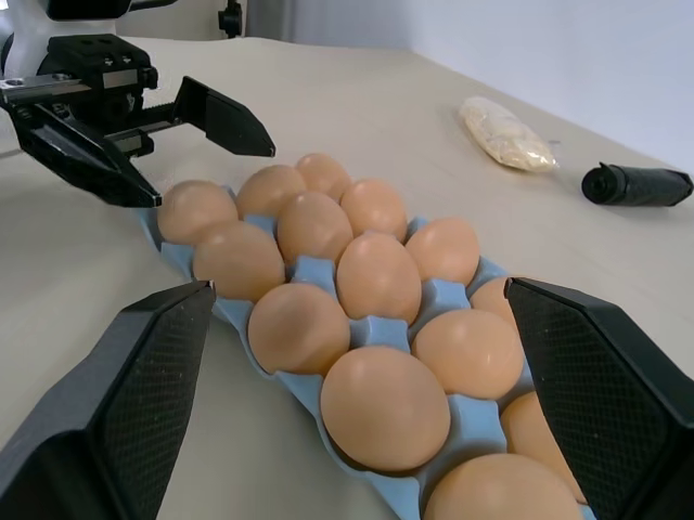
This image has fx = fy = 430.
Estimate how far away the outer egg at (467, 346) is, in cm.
17.0
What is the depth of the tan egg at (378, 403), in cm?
14.7
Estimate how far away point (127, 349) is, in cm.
6.6
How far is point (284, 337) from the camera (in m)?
0.17
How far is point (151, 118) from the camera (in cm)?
24.1
